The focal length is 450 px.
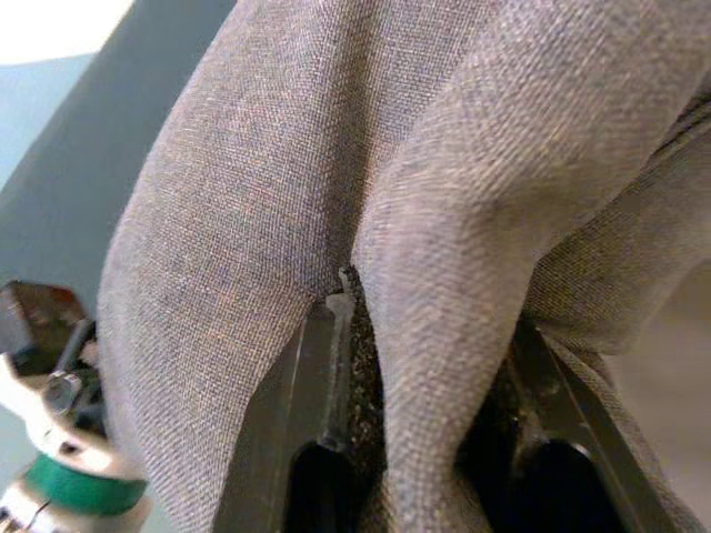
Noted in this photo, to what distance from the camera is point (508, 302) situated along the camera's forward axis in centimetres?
6.1

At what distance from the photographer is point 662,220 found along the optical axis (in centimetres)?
9.4

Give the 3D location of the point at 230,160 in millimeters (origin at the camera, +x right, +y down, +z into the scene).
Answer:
(-29, -24, 105)

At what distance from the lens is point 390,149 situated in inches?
3.72

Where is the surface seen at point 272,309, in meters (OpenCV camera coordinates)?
(-0.018, 0.010, 0.098)

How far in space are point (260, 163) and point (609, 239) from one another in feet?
0.25

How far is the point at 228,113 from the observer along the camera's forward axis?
0.11 metres

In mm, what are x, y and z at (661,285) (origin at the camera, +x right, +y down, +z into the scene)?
(66, 5, 97)

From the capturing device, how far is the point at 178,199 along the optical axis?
109 mm

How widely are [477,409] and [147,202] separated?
95mm

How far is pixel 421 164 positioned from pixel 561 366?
0.117 ft

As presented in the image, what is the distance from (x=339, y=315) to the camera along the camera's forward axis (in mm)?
75

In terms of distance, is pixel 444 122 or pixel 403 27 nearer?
pixel 444 122

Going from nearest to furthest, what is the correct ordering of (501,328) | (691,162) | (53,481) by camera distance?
(501,328) → (691,162) → (53,481)

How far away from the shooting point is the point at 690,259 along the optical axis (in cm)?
9.8

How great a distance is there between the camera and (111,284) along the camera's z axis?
11.9cm

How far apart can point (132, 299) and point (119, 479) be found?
0.14 m

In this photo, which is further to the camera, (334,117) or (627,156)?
(334,117)

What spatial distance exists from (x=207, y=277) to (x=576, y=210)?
76 millimetres

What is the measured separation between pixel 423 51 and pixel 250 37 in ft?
0.15

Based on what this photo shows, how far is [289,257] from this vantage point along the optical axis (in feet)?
0.32

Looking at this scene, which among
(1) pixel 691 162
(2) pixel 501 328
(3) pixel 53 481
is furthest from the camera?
(3) pixel 53 481

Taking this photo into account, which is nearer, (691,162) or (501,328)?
(501,328)
